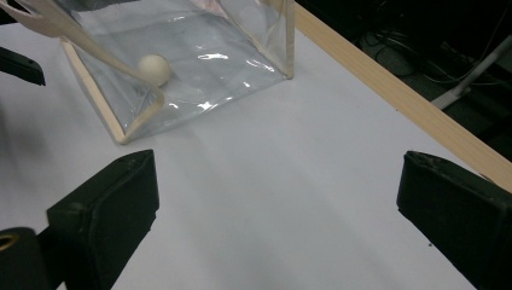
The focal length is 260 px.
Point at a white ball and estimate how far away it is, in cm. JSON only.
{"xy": [153, 65], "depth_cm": 32.4}
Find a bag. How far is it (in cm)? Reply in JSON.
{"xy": [158, 47], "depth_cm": 38.2}
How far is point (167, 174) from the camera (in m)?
0.27
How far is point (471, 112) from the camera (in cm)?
134.0
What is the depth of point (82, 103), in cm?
30.7
